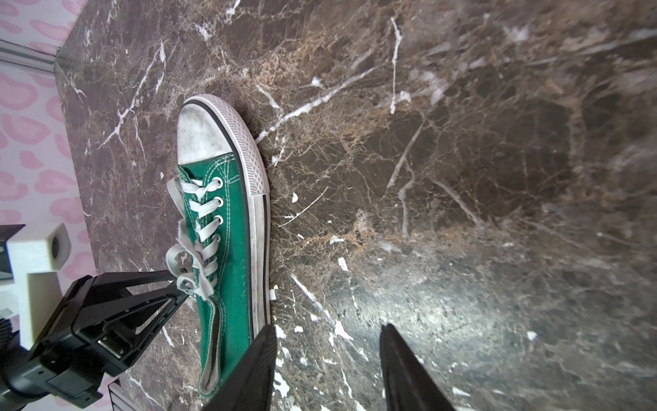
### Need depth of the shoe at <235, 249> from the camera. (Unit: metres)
0.212 m.

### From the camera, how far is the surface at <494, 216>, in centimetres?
13.4 cm.

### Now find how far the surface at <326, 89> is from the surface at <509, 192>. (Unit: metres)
0.137 m.

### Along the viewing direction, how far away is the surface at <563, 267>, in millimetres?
122 mm.

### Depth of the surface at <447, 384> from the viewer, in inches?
6.3 in.

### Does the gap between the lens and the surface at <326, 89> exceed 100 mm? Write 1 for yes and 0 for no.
1

